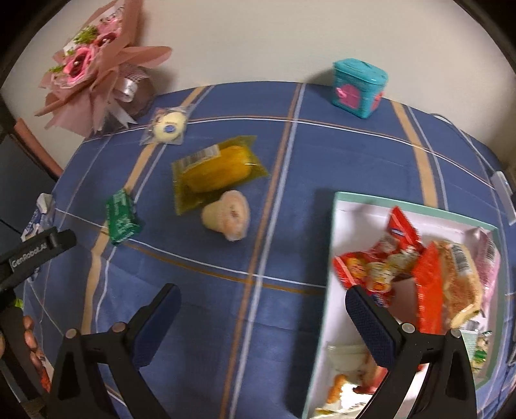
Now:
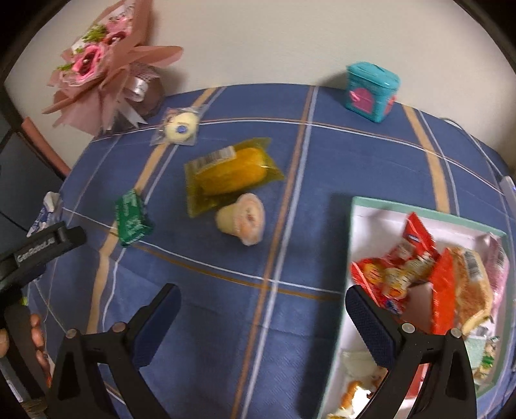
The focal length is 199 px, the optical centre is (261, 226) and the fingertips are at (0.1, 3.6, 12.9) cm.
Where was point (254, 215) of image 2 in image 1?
[238, 211]
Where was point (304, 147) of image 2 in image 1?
[289, 144]
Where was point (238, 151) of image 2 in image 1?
[223, 149]
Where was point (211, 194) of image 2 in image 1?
[197, 192]
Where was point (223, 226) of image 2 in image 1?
[208, 223]
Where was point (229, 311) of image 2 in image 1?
[215, 305]
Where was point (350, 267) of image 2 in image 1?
[332, 262]
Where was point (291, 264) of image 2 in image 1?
[275, 259]
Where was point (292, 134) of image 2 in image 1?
[278, 131]
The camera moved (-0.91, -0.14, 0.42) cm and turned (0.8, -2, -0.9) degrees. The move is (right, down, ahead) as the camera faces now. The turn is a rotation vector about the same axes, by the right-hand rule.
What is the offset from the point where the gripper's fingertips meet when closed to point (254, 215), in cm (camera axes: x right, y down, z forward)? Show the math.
Match in image 1: (238, 211)
Lens distortion: small
With the camera's turn undone = (238, 211) rotated by (-0.8, 2, 0.9) degrees = (245, 214)
Parallax in x = 245 - 254 = -9 px, too small to triangulate
Depth ≈ 19.2 cm
Right of the camera = (x - centre x) * depth / focal length = (254 - 261) * 19.2 / 199 = -0.7 cm
Down from the camera = (y - centre y) * depth / focal length = (215 - 226) * 19.2 / 199 = -1.1 cm
From the fingertips = (right, down, depth) - fingertips = (-0.7, -1.1, 19.2) - (0.1, 3.6, 12.9) = (-0.8, -4.7, 6.3) cm
If I closed now, would that point be between the fingertips? no
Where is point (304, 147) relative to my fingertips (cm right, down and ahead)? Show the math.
Match in image 1: (289, 144)
Lens distortion: small
With the camera's turn undone = (289, 144) rotated by (-0.8, 2, 0.9) degrees = (297, 147)
Parallax in x = 297 - 304 = -7 px, too small to triangulate
Depth ≈ 24.3 cm
Right of the camera ≈ 5.7 cm
Down from the camera ≈ -10.5 cm
From the fingertips = (right, down, depth) - fingertips = (5.7, -10.5, 24.3) - (0.1, 3.6, 12.9) = (5.6, -14.1, 11.4) cm
If I closed now, would that point be between the fingertips? no
